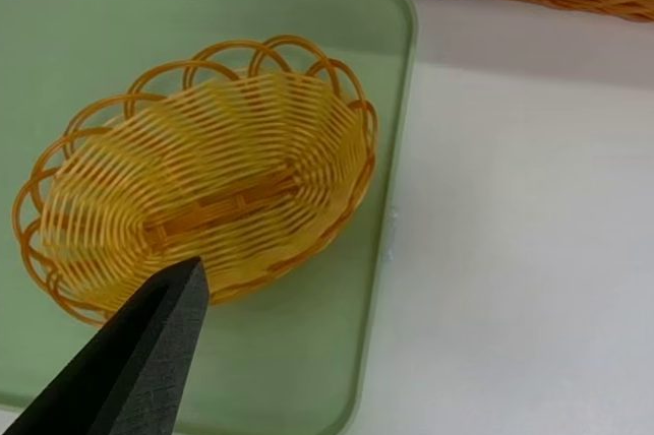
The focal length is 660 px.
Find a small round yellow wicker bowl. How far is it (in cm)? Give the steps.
Position in the image: (212, 171)
Endpoints: (31, 276), (362, 91)
Span in the image = √((362 − 31)² + (276 − 91)²) = 379 px
Actual span ≈ 18.7 cm
Depth = focal length × actual span ÷ span in the image = 660 × 18.7 ÷ 379 = 32.6 cm
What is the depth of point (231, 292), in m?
0.313
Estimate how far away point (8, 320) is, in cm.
36.4
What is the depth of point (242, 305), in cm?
36.1
